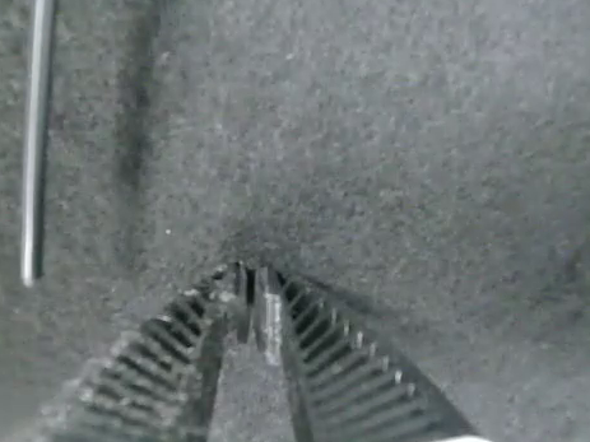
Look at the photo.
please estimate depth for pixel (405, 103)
10.0 cm
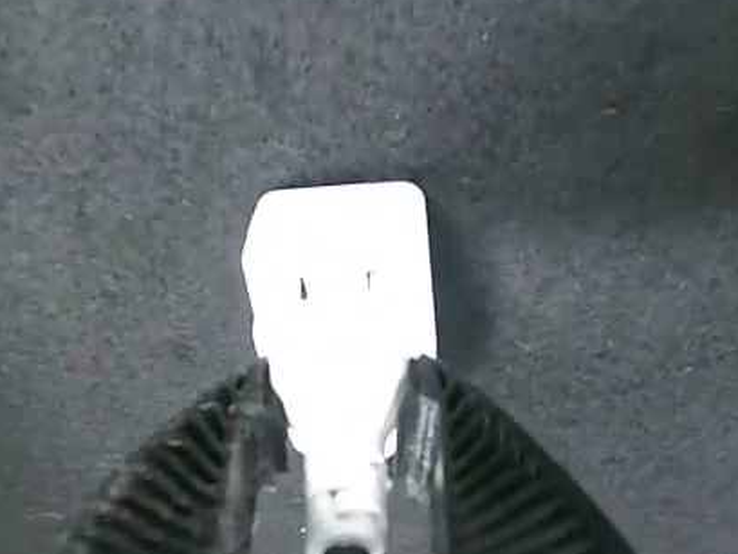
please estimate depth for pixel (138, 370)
17.2 cm
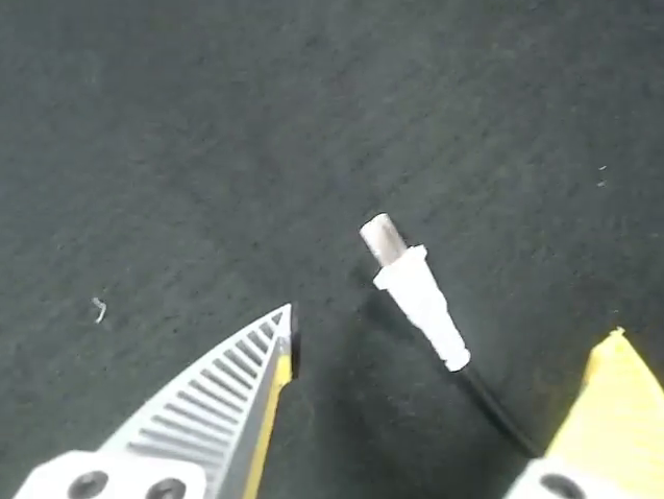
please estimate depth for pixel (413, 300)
14.7 cm
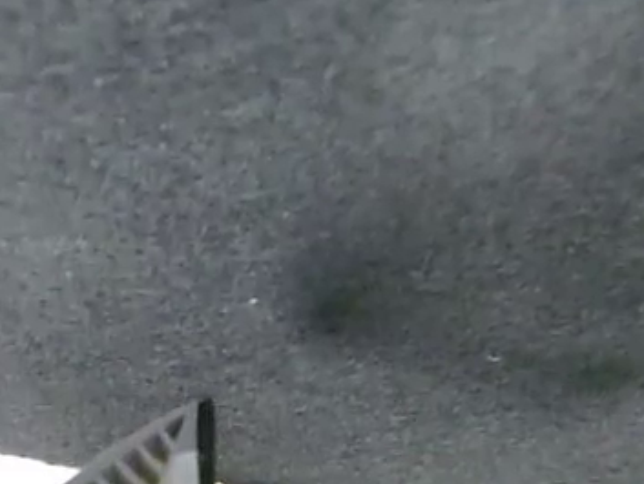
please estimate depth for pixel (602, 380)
14.7 cm
